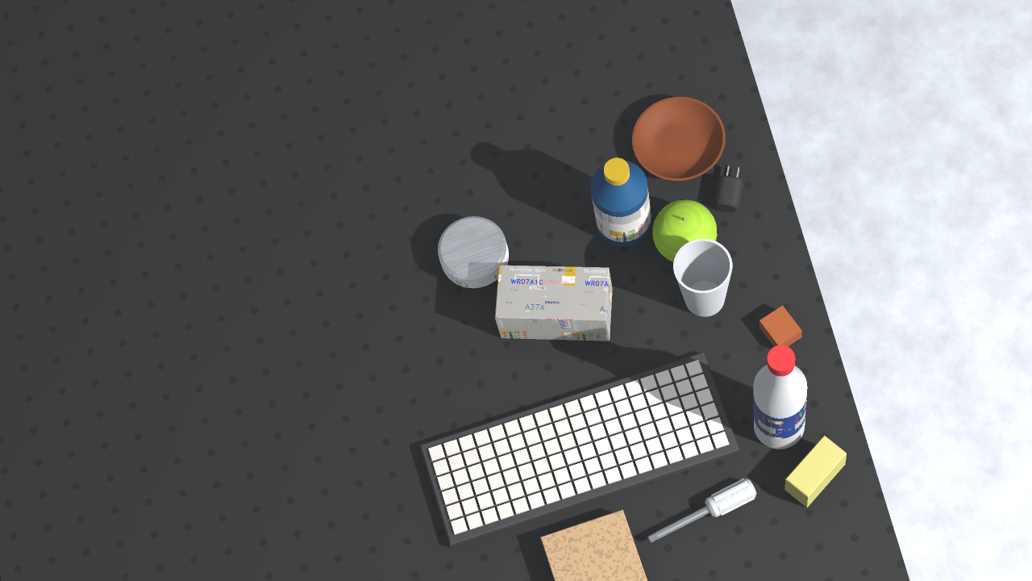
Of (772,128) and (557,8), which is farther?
(772,128)

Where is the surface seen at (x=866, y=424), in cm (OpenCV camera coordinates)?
(53.5, 20.4, 320.3)

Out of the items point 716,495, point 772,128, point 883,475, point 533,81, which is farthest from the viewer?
point 772,128

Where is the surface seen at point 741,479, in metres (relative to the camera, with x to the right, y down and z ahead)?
(0.263, 0.220, 2.445)

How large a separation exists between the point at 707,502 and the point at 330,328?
51.6 cm

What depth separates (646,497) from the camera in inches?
97.10

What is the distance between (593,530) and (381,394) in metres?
0.318

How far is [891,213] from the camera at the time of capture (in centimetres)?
332.8

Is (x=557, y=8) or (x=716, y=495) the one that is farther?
(x=557, y=8)

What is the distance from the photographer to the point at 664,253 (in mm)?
2534

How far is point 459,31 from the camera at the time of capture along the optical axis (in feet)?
8.942

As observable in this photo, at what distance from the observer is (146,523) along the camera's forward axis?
99.22 inches

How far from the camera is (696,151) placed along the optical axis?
8.601 feet

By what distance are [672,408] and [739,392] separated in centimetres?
8.6

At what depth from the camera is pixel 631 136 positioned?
104.06 inches

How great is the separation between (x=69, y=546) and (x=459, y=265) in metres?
0.578

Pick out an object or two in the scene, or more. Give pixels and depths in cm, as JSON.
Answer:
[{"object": "box", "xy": [554, 303], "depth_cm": 249.4}, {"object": "can", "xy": [472, 252], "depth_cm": 256.9}]

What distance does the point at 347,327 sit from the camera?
258.8 centimetres
